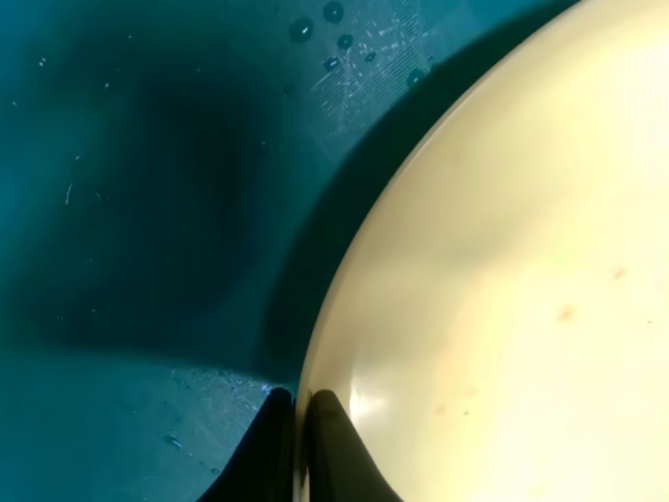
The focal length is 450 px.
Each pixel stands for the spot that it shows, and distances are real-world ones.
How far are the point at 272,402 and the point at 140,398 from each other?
35 mm

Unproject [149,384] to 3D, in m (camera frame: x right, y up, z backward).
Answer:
(-0.041, -0.030, -0.098)

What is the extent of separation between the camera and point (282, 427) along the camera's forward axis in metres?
0.075

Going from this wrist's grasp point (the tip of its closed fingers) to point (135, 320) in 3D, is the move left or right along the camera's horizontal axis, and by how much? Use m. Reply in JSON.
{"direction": "left", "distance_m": 0.034}

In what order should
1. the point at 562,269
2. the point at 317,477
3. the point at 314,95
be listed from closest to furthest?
the point at 317,477 < the point at 314,95 < the point at 562,269

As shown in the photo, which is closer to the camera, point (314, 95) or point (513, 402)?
point (314, 95)

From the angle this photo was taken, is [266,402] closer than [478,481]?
Yes

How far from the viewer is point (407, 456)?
4.35 inches

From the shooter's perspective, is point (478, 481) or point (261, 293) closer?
point (261, 293)

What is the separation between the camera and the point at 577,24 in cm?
9.3

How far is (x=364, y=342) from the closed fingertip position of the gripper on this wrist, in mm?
21

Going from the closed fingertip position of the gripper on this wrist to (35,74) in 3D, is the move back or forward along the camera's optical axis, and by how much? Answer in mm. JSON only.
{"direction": "back", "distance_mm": 17}

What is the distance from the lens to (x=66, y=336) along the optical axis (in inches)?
3.59

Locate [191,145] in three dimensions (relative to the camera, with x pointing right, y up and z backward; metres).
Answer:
(-0.028, 0.020, -0.086)

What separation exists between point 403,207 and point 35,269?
0.250ft

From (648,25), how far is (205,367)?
115 millimetres

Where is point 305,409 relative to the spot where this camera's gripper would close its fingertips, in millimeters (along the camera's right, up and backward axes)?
(2, 0, -2)

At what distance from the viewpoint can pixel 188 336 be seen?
9.6 cm

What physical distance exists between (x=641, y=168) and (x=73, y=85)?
119 mm

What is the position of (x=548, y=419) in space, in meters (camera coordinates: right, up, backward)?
(0.054, -0.042, -0.117)

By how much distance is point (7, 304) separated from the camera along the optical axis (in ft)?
0.286

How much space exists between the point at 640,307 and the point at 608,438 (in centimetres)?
3.6

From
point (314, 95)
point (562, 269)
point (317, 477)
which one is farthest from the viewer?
point (562, 269)

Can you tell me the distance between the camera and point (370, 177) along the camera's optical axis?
9.4 cm

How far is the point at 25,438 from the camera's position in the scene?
3.77 inches

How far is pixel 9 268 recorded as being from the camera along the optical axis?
8.6cm

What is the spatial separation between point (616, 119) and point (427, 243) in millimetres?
48
